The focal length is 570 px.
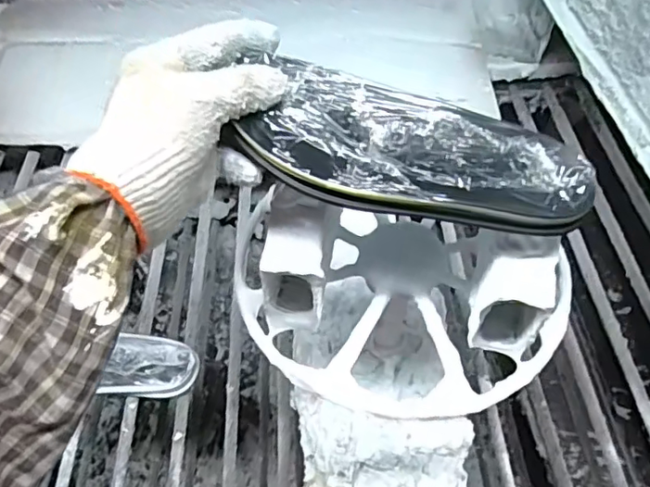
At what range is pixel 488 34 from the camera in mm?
1148

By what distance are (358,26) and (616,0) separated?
1.667 ft

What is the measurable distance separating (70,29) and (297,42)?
0.49 metres

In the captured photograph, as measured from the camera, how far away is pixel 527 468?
39.62 inches

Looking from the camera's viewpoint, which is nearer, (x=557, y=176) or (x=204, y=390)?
(x=557, y=176)

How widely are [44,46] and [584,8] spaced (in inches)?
39.86

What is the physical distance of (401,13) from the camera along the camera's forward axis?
121.2cm

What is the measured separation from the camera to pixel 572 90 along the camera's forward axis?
3.736ft

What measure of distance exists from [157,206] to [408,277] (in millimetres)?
241

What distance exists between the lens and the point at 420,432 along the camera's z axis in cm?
58.4

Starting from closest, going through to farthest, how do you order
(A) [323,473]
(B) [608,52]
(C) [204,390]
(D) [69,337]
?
(D) [69,337]
(A) [323,473]
(B) [608,52]
(C) [204,390]

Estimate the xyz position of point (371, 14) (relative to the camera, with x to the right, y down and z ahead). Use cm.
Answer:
(9.8, -48.5, 121.0)

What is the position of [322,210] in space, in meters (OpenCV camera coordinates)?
(-0.002, -0.024, 0.423)

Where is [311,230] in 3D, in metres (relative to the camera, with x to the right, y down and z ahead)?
(-0.010, -0.010, 0.414)

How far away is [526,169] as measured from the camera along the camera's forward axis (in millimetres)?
376

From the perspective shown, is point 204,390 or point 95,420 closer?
point 95,420

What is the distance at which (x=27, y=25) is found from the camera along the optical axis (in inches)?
46.62

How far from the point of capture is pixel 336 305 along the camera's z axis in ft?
2.21

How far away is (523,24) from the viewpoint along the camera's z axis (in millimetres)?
1178

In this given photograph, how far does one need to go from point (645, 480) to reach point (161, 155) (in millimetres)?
1039

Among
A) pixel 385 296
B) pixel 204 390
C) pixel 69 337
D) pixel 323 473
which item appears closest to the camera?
pixel 69 337

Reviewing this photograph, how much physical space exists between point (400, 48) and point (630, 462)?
880mm

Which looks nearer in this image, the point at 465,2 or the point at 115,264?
the point at 115,264
